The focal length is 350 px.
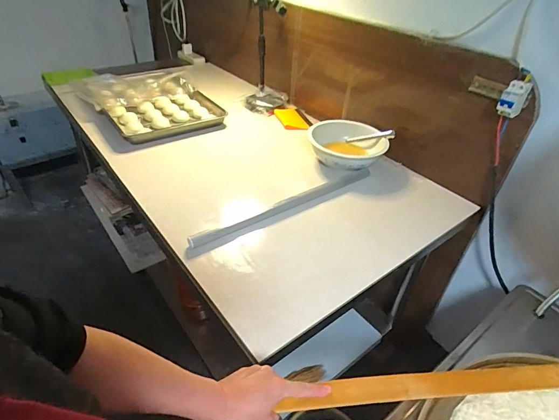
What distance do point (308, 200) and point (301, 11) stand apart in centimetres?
83.8

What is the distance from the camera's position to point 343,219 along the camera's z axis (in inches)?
38.31

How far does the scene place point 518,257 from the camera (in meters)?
1.033

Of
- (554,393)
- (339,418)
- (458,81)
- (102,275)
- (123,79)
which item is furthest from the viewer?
(102,275)

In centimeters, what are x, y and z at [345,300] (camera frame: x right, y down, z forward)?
(13.8, 18.9, 74.1)

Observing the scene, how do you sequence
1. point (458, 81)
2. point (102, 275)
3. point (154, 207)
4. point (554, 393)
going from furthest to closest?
1. point (102, 275)
2. point (154, 207)
3. point (458, 81)
4. point (554, 393)

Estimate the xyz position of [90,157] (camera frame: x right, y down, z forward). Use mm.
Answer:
(-1165, -321, 2187)

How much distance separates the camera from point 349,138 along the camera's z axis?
1280 millimetres

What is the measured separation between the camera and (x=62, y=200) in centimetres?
244.4

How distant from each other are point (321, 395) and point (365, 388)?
7.5 cm

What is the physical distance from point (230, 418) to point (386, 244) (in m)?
0.590

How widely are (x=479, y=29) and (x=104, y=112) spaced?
4.328 feet

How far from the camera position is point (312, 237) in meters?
0.908

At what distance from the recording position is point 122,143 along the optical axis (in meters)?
1.285

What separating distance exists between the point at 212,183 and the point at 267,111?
0.450 m

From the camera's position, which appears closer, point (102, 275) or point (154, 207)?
point (154, 207)

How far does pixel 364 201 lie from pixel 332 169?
0.564 feet

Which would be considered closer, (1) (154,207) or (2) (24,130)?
(1) (154,207)

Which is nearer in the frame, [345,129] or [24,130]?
[345,129]

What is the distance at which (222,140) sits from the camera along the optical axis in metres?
1.434

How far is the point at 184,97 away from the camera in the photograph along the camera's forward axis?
1580 millimetres

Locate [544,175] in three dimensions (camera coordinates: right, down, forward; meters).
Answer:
(0.707, -0.091, 0.944)

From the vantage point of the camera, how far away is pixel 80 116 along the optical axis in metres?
1.456
